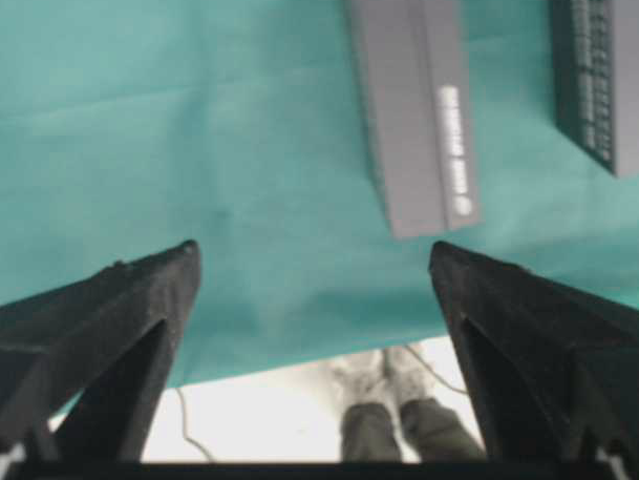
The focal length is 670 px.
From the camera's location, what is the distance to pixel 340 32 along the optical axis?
1.354 feet

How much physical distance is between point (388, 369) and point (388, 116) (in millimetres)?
1104

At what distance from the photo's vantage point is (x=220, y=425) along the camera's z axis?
1.443 metres

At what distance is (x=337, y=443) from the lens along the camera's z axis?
1.501m

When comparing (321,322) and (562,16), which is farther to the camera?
(321,322)

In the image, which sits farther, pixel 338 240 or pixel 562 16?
pixel 338 240

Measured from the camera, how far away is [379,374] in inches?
54.69

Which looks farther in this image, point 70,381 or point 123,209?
point 123,209

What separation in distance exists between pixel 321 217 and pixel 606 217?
8.48 inches

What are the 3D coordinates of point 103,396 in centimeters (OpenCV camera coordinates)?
(-4.3, 3.1, 13.2)

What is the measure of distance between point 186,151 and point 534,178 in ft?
0.799

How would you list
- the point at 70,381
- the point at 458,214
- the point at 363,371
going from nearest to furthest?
the point at 70,381 → the point at 458,214 → the point at 363,371

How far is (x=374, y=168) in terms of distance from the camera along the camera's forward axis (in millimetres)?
457

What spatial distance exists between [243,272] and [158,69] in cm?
15.3

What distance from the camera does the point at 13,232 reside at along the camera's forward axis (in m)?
0.444

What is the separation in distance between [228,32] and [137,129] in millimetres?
85

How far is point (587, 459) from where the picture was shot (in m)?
0.087

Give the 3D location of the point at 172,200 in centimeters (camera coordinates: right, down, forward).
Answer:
(-9.9, -2.7, 44.8)

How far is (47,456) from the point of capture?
3.71 inches

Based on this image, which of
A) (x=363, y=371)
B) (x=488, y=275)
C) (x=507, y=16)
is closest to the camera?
(x=488, y=275)

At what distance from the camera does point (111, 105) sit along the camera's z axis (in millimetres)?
414

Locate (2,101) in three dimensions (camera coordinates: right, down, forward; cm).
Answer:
(-19.4, -8.5, 40.4)

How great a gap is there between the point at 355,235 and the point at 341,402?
100.5cm
